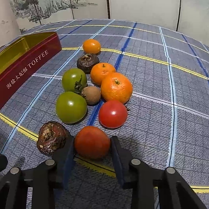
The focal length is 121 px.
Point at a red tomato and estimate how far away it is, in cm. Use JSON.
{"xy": [112, 114], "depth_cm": 12.0}
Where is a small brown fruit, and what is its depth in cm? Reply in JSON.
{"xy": [92, 94], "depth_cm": 14.3}
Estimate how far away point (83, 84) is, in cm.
15.9
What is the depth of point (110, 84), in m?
0.135
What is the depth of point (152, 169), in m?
0.069
